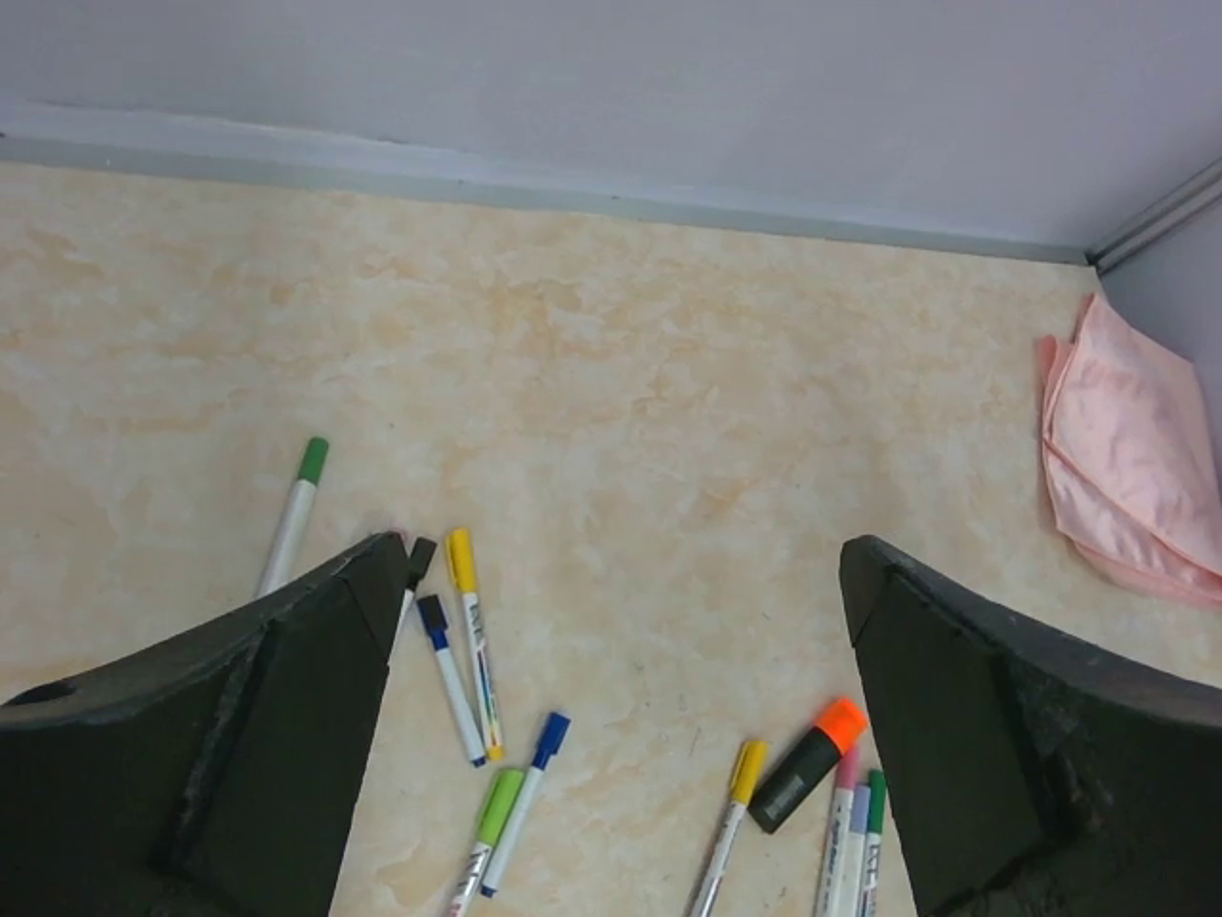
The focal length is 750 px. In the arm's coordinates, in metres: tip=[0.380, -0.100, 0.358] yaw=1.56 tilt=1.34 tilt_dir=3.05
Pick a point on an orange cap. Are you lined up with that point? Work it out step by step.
Orange cap: pixel (842, 721)
Where the gripper would land if lowered vertically: (451, 734)
Gap right in the image ≈ 0.262 m
Gap up in the image ≈ 0.017 m
Image right, in the arm's axes = (cos(yaw), sin(yaw)) = (cos(1.56), sin(1.56)) = (0.011, 1.000)
Image up, in the arm's axes = (-sin(yaw), cos(yaw)) = (-1.000, 0.011)
Move = gap right × image right + gap up × image up = 0.262 × (0.011, 1.000) + 0.017 × (-1.000, 0.011) = (-0.014, 0.262) m
Target = tip + move = (0.380, -0.100) + (-0.014, 0.262) = (0.366, 0.162) m
Distance to move = √((-0.014)² + 0.262²) = 0.262 m
Lined up (within 0.02 m)? 0.262 ≥ 0.02, so no
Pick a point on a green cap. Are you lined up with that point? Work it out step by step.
Green cap: pixel (503, 793)
Where the gripper would land if lowered vertically: (451, 734)
Gap right in the image ≈ 0.031 m
Gap up in the image ≈ -0.032 m
Image right, in the arm's axes = (cos(yaw), sin(yaw)) = (cos(1.56), sin(1.56)) = (0.011, 1.000)
Image up, in the arm's axes = (-sin(yaw), cos(yaw)) = (-1.000, 0.011)
Move = gap right × image right + gap up × image up = 0.031 × (0.011, 1.000) + (-0.032) × (-1.000, 0.011) = (0.032, 0.031) m
Target = tip + move = (0.380, -0.100) + (0.032, 0.031) = (0.412, -0.069) m
Distance to move = √(0.032² + 0.031²) = 0.045 m
Lined up (within 0.02 m)? 0.045 ≥ 0.02, so no
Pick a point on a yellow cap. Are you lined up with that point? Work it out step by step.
Yellow cap: pixel (753, 755)
Where the gripper would land if lowered vertically: (451, 734)
Gap right in the image ≈ 0.195 m
Gap up in the image ≈ -0.006 m
Image right, in the arm's axes = (cos(yaw), sin(yaw)) = (cos(1.56), sin(1.56)) = (0.011, 1.000)
Image up, in the arm's axes = (-sin(yaw), cos(yaw)) = (-1.000, 0.011)
Move = gap right × image right + gap up × image up = 0.195 × (0.011, 1.000) + (-0.006) × (-1.000, 0.011) = (0.008, 0.195) m
Target = tip + move = (0.380, -0.100) + (0.008, 0.195) = (0.388, 0.095) m
Distance to move = √(0.008² + 0.195²) = 0.195 m
Lined up (within 0.02 m)? 0.195 ≥ 0.02, so no
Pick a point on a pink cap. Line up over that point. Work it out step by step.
Pink cap: pixel (846, 774)
Where the gripper would land if lowered vertically: (451, 734)
Gap right in the image ≈ 0.266 m
Gap up in the image ≈ -0.016 m
Image right, in the arm's axes = (cos(yaw), sin(yaw)) = (cos(1.56), sin(1.56)) = (0.011, 1.000)
Image up, in the arm's axes = (-sin(yaw), cos(yaw)) = (-1.000, 0.011)
Move = gap right × image right + gap up × image up = 0.266 × (0.011, 1.000) + (-0.016) × (-1.000, 0.011) = (0.019, 0.266) m
Target = tip + move = (0.380, -0.100) + (0.019, 0.266) = (0.399, 0.166) m
Distance to move = √(0.019² + 0.266²) = 0.267 m
Lined up before moving (within 0.02 m)? 0.267 ≥ 0.02, so no
